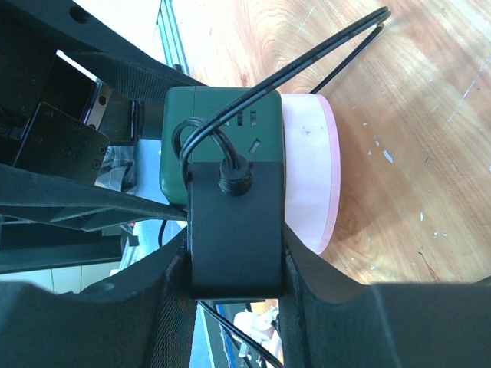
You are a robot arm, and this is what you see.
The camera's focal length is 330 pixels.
Do the gripper's fingertips sit within 1 inch of the pale pink round disc at x=307, y=176, measured in a straight line?
No.

Is the straight-line distance from the robot's fingertips to the plug at x=236, y=231 at most 0.8 inches?
No.

